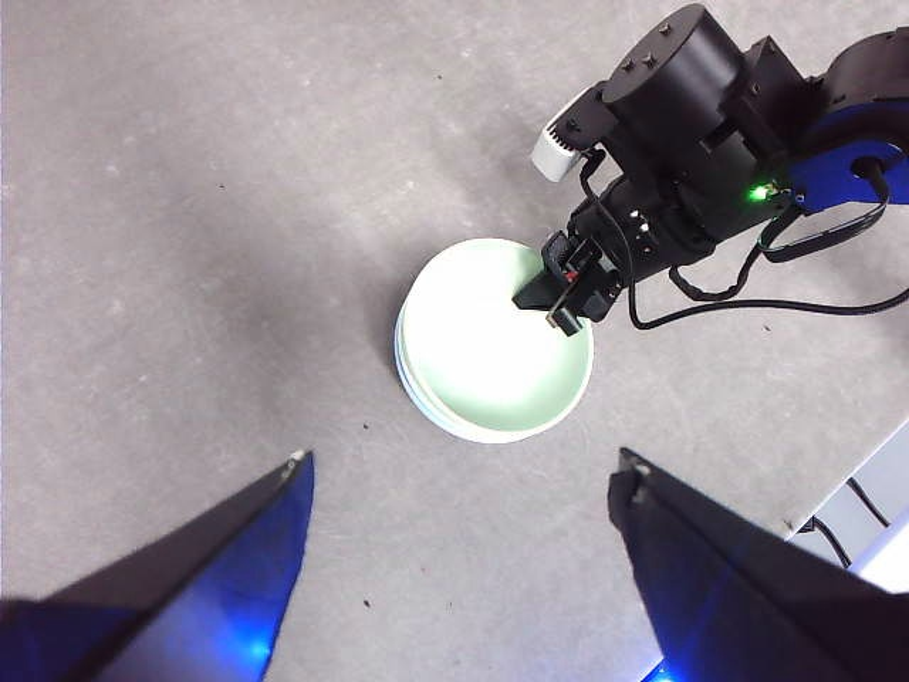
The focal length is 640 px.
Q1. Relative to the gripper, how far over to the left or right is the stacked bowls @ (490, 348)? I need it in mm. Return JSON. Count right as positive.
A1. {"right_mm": 18}

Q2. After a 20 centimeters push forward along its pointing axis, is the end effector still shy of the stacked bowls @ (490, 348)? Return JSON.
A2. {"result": true}

